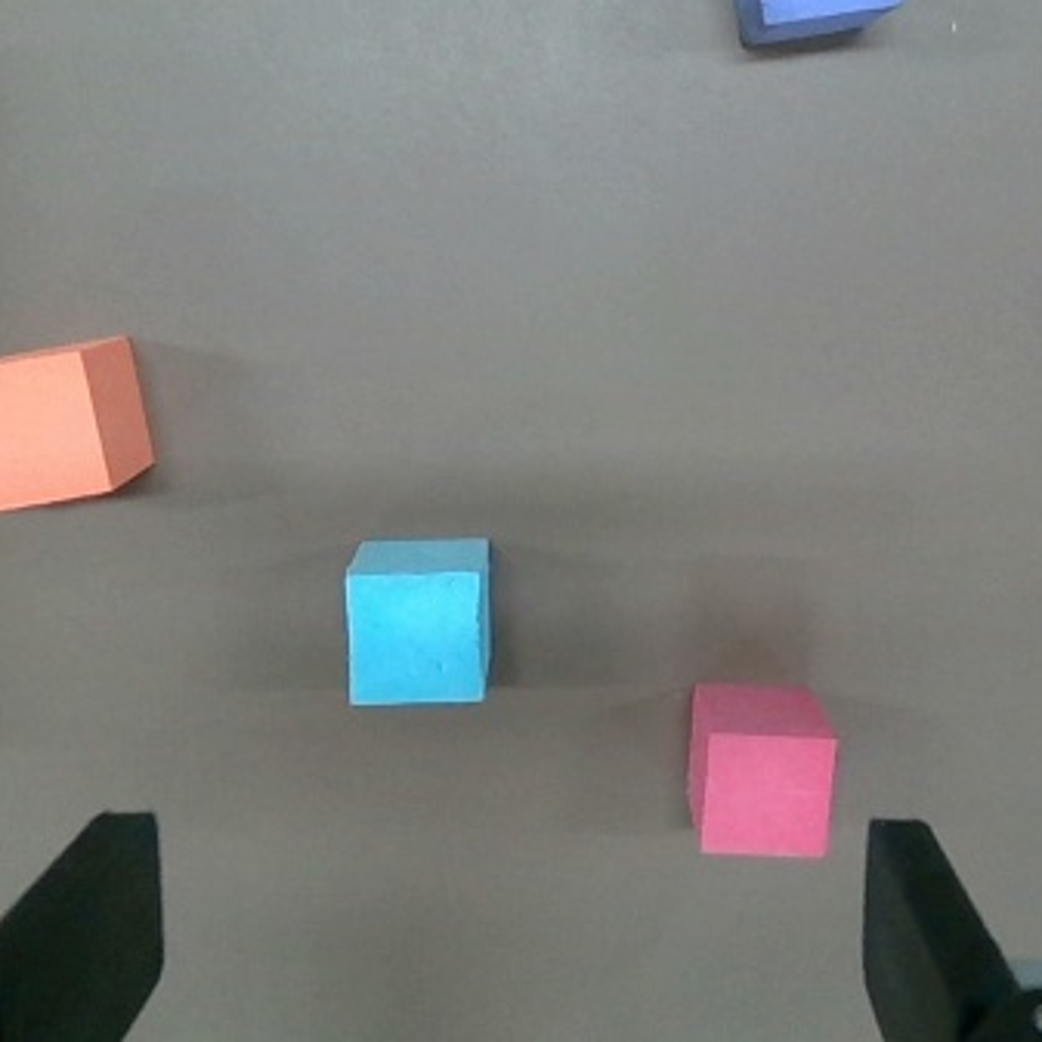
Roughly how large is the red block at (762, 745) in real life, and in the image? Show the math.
True size ≈ 8.0 cm
Opposite edges: (759, 854), (765, 684)
Size in pixels = √((765 - 759)² + (854 - 684)²) = 170 px
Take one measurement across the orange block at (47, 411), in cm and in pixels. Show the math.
True size ≈ 6.6 cm
Opposite edges: (35, 350), (66, 501)
Size in pixels = √((66 - 35)² + (501 - 350)²) = 154 px
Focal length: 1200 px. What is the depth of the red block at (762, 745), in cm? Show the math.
Distance = focal length × true size / size in pixels = 1200 × 8.0 / 170 = 56.5 cm
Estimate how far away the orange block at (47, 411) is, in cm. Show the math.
Distance = focal length × true size / size in pixels = 1200 × 6.6 / 154 = 51.4 cm
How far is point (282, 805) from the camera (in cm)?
60.0
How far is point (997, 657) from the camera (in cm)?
60.2
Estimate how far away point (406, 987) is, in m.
0.62
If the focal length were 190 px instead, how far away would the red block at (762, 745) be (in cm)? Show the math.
Distance = focal length × true size / size in pixels = 190 × 8.0 / 170 = 8.9 cm
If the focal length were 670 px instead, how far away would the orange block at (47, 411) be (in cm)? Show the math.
Distance = focal length × true size / size in pixels = 670 × 6.6 / 154 = 28.7 cm
